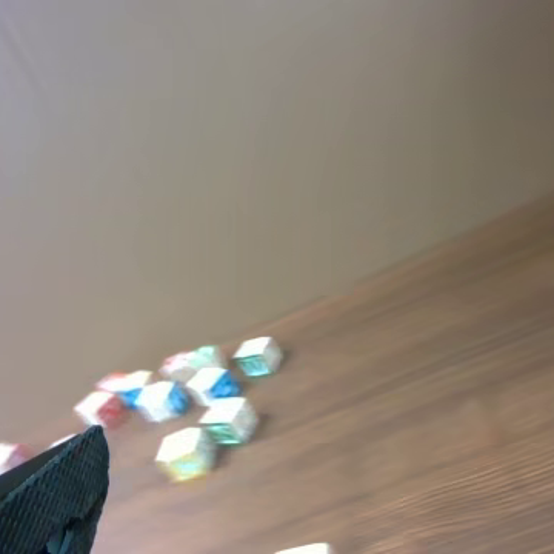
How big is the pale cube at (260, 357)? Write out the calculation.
Real size ~ 4.9 cm
Endpoints: (234, 357), (280, 357)
Size in pixels = 280 - 234 = 46 px
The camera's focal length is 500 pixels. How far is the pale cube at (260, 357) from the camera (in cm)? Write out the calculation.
Distance = focal length * real size / size in pixels = 500 * 4.9 / 46 = 53.3 cm
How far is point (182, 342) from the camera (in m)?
0.659
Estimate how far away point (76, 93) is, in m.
0.536
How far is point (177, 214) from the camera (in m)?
0.596
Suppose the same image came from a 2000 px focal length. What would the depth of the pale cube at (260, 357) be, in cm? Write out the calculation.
Distance = focal length * real size / size in pixels = 2000 * 4.9 / 46 = 213.0 cm
